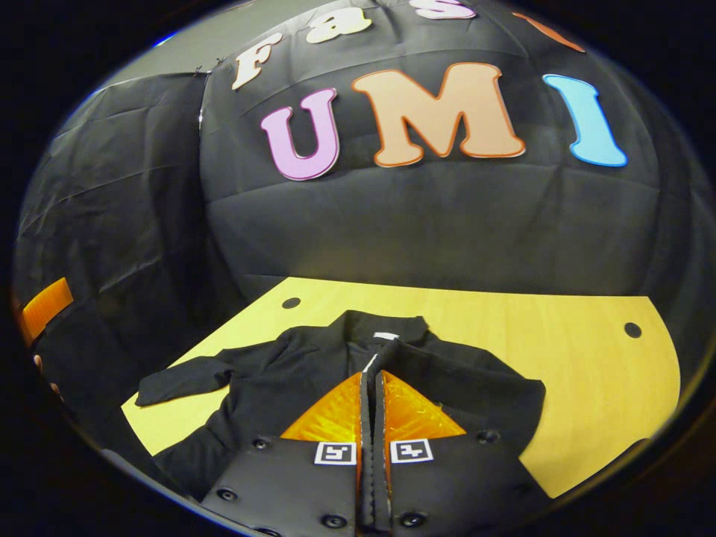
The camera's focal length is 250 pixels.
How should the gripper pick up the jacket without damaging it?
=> Pinch the fabric gently and lift slowly.
Give me the depth of point [174, 321].
=> 790mm
Give me the depth of the black buttoned garment near [280, 373].
=> 380mm
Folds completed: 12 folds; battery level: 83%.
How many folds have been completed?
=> 12 folds
closer to camera: point [316, 175] or the yellow table near [564, 373]?
=> The yellow table near [564, 373]
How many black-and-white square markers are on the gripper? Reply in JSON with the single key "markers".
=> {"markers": 2}
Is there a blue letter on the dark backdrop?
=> Yes, there is.
